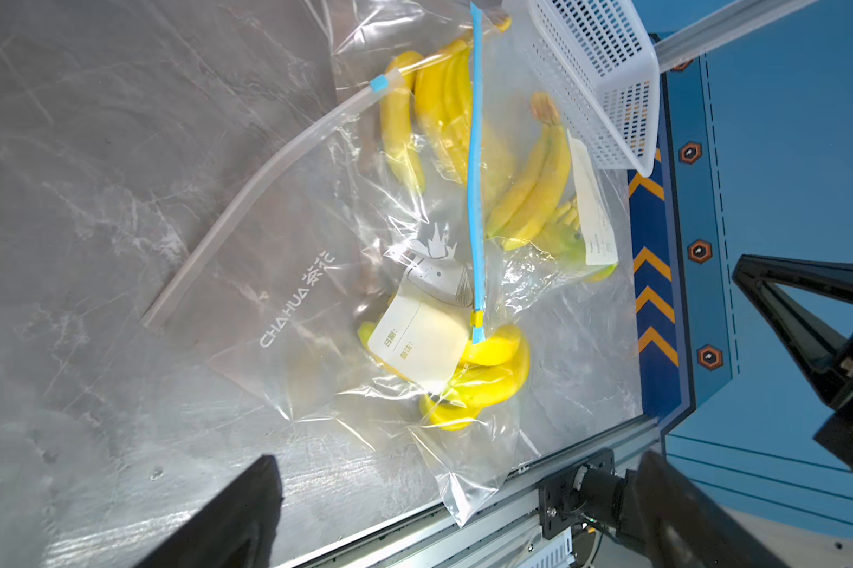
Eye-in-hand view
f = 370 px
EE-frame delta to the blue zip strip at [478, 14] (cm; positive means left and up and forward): -1, 13, 29
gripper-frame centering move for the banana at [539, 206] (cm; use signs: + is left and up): -8, -3
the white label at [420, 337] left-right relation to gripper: left
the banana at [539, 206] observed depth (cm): 39
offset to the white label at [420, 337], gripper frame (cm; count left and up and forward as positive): 3, -9, 17
